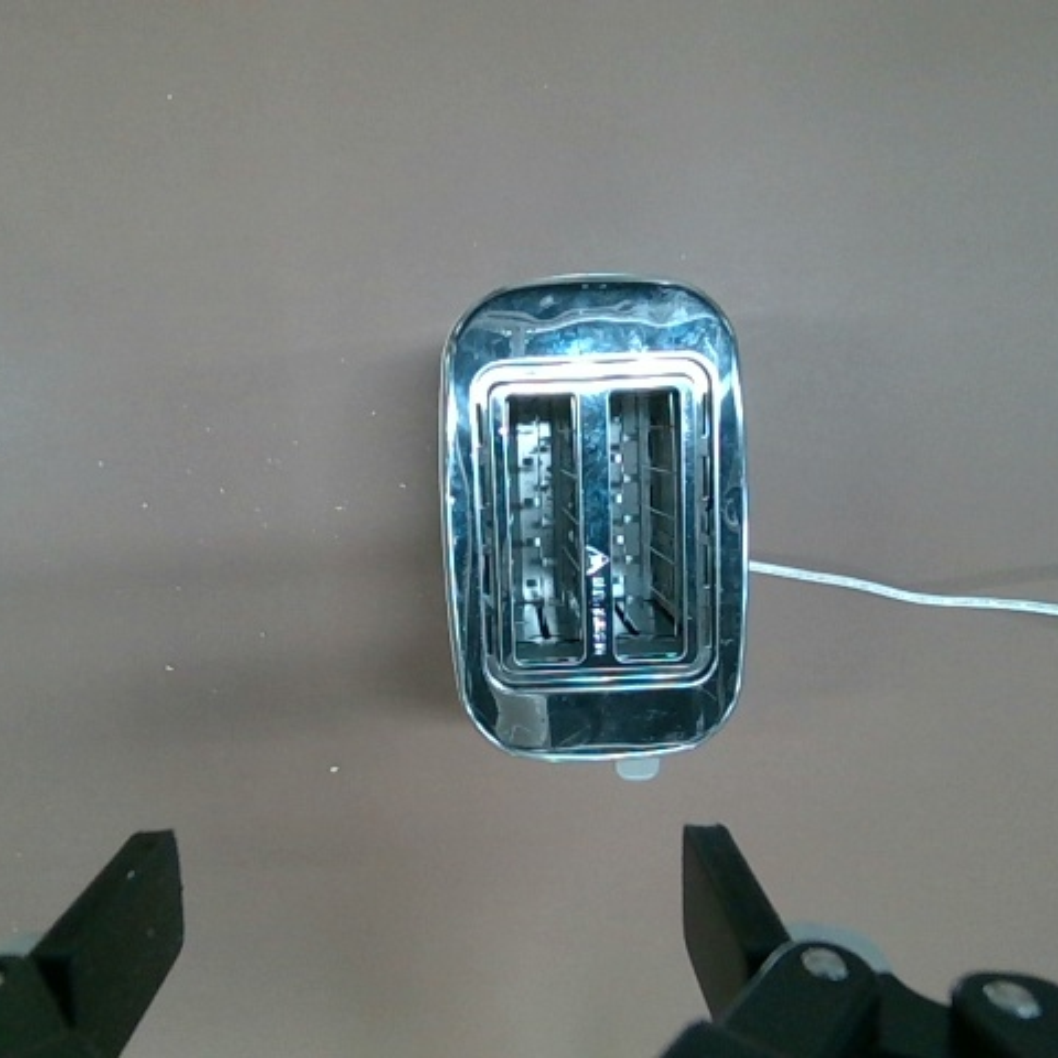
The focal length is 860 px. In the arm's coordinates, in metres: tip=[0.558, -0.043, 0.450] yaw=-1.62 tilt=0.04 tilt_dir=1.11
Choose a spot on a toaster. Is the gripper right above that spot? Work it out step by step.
Toaster: at (594, 519)
Where the gripper would land: (481, 595)
Error right in the image: about 0.057 m
Error up in the image: about 0.039 m
Image right, in the arm's axes = (cos(yaw), sin(yaw)) = (cos(-1.62), sin(-1.62)) = (-0.049, -0.999)
Image up, in the arm's axes = (-sin(yaw), cos(yaw)) = (0.999, -0.049)
Move = error right * image right + error up * image up = 0.057 * (-0.049, -0.999) + 0.039 * (0.999, -0.049) = (0.036, -0.059) m
New position = tip + move = (0.558, -0.043) + (0.036, -0.059) = (0.594, -0.102) m
Length of the move = sqrt(0.036^2 + (-0.059)^2) = 0.069 m
Lined up (within 0.02 m)? 0.069 >= 0.02, so no
